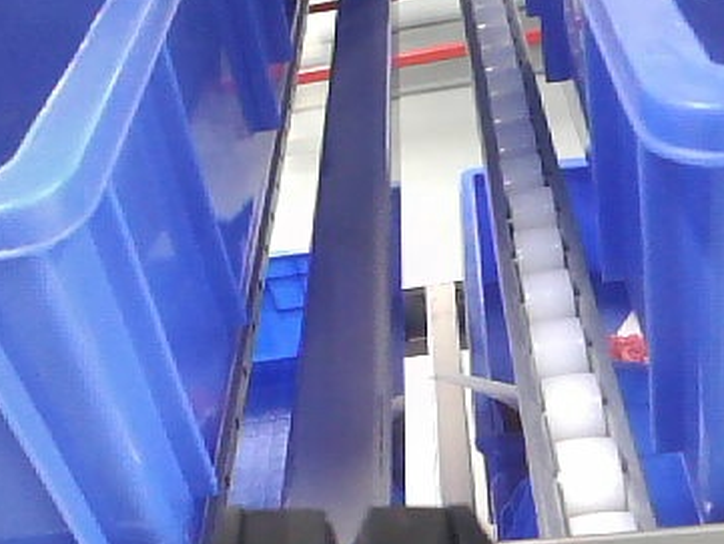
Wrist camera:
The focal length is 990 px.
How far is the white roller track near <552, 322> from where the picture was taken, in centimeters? 43.8cm
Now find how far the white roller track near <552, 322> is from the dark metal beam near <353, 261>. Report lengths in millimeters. 93mm
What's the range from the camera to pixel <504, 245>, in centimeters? 50.4cm
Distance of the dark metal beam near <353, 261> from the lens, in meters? 0.454m
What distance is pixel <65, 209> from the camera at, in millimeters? 249mm
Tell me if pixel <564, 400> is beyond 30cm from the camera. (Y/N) Y
